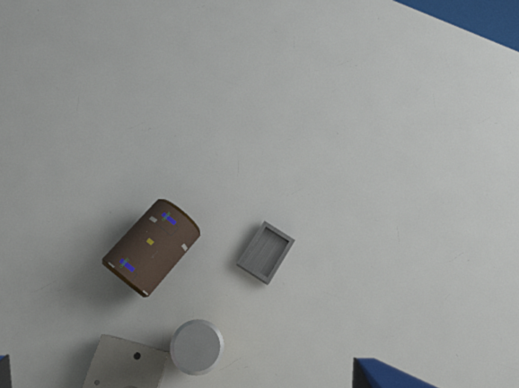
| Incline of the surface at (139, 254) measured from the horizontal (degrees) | 3° |
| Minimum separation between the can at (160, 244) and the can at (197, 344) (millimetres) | 59 mm |
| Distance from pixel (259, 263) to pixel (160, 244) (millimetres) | 146 mm |
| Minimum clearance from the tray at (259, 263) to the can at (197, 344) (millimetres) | 90 mm |
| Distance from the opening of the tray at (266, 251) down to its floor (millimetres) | 8 mm |
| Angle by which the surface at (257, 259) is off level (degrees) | 0° |
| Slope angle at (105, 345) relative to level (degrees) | 0° |
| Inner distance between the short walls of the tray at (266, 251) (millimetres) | 61 mm |
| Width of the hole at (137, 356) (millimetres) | 8 mm |
